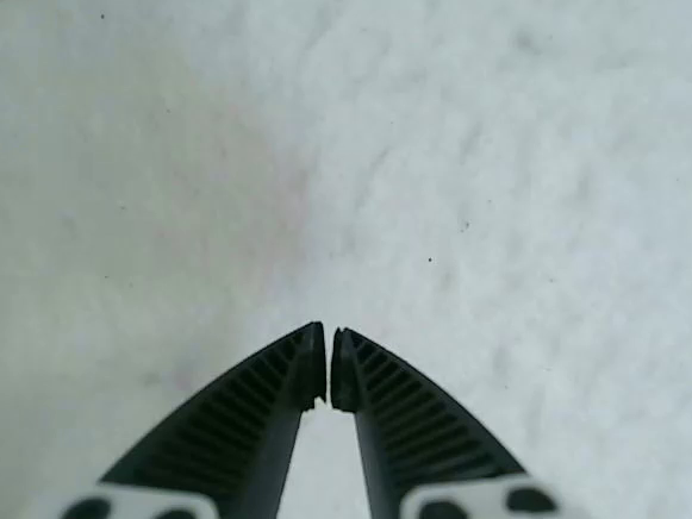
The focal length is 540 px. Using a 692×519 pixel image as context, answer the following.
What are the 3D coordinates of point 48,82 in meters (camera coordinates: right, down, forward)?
(-0.081, -0.048, 0.148)

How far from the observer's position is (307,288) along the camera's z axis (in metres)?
0.16

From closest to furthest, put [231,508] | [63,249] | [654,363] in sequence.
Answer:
[231,508], [63,249], [654,363]

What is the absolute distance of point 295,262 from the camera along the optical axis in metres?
0.16

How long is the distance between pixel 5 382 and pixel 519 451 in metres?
0.15

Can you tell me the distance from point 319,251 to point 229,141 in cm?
4.1

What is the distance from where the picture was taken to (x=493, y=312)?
0.16 metres

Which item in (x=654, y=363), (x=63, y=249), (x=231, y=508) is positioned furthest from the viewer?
(x=654, y=363)

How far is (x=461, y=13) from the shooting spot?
159 millimetres

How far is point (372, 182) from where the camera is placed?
0.520 feet

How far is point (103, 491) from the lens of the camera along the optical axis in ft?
0.25

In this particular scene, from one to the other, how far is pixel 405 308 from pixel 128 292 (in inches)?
3.15

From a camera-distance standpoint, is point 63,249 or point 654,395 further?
point 654,395

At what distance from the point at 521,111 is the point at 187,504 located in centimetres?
14.0

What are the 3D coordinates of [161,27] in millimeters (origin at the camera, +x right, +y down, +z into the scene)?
(-51, -64, 150)

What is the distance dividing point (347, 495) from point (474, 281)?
0.247ft

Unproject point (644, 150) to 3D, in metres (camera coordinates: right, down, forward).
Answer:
(0.094, -0.034, 0.167)

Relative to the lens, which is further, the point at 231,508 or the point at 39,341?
the point at 39,341

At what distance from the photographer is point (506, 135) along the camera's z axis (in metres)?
0.16

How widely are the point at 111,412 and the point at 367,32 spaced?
0.13m

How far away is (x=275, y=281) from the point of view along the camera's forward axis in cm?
15.7

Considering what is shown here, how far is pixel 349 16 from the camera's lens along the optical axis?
15.5 centimetres
